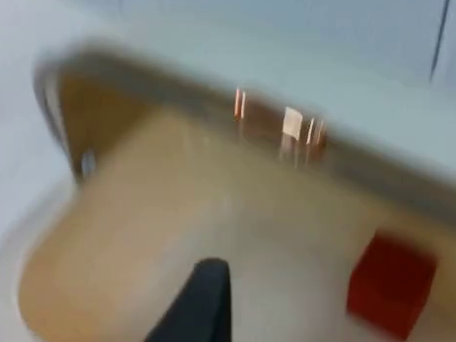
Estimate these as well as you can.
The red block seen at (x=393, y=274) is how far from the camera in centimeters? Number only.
42.9
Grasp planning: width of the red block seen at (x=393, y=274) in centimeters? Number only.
5.4
